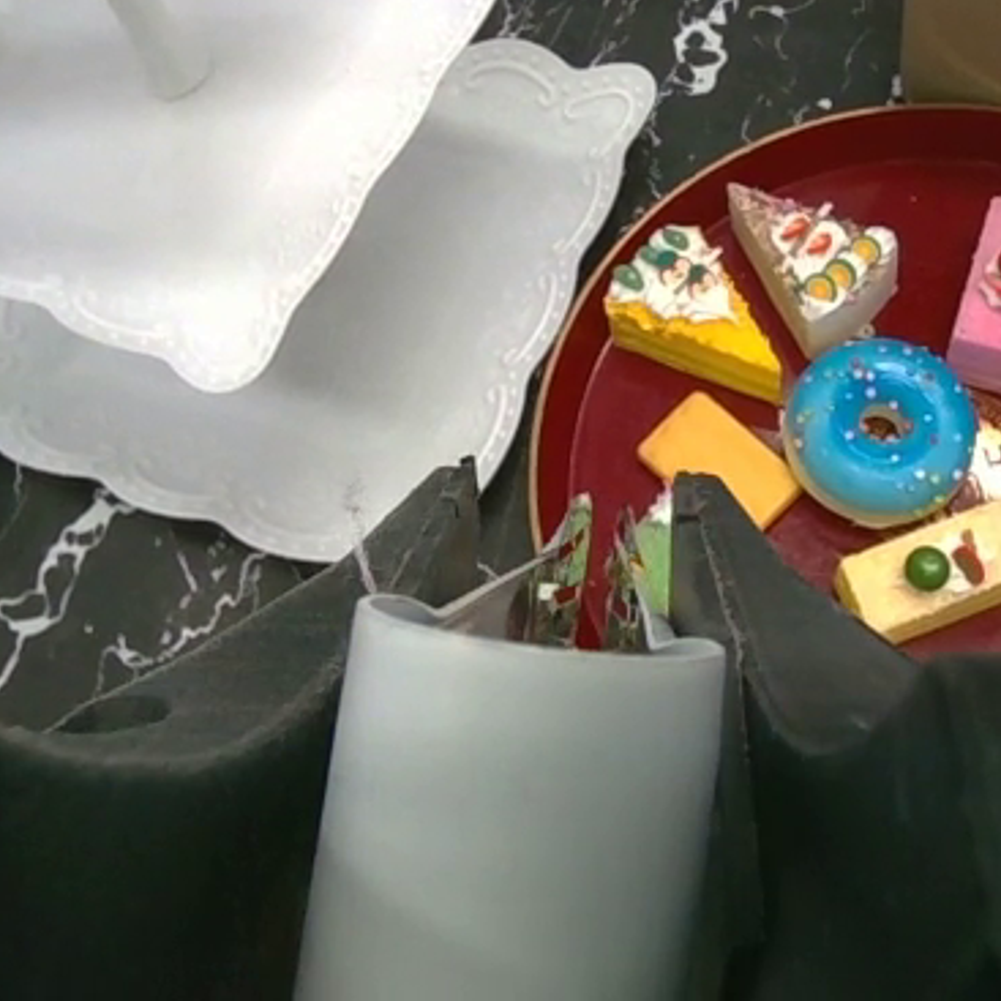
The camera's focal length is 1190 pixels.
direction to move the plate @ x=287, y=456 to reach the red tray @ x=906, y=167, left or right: right
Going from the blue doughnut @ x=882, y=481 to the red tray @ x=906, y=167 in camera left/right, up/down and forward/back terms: 2.9 cm right, 12.2 cm up and 9.0 cm forward.
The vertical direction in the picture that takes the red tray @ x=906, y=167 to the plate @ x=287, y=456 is down.
